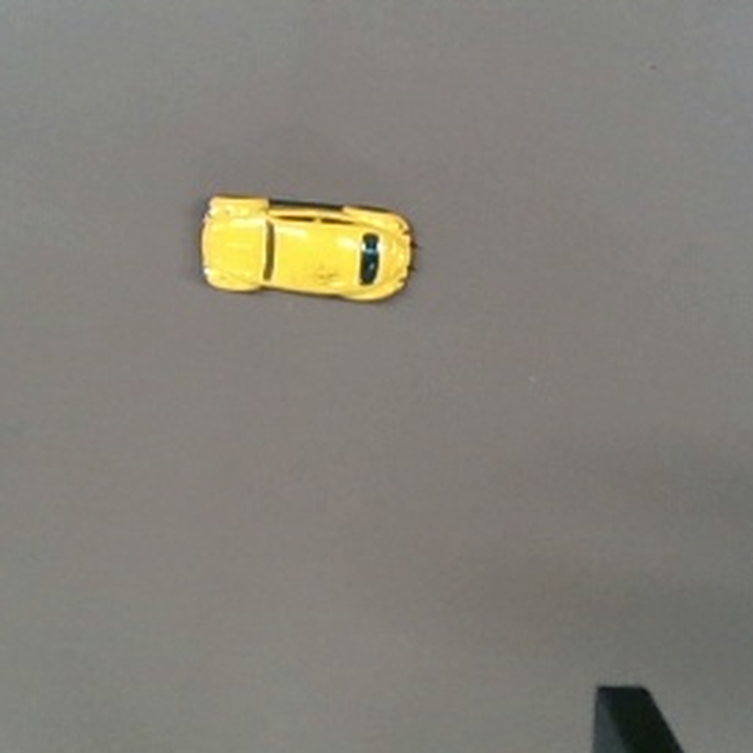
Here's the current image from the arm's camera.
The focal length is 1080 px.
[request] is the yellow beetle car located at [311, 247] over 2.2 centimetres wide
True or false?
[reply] True
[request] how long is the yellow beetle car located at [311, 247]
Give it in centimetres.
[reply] 11.0 centimetres
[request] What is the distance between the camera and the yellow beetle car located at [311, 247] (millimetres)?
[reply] 531 millimetres
